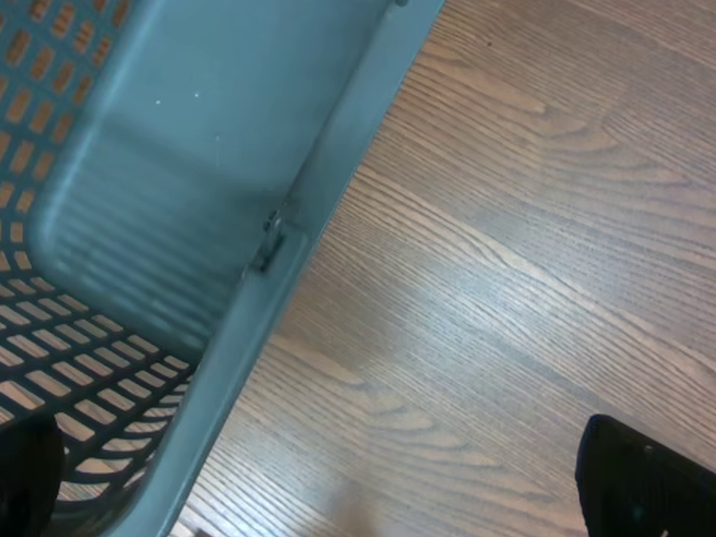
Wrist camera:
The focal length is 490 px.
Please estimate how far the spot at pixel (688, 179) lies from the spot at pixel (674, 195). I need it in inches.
0.7 inches
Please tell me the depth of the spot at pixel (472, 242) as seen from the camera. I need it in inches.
17.0 inches
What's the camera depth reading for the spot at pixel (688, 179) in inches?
16.9 inches
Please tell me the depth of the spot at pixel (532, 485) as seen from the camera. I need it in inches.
16.7 inches
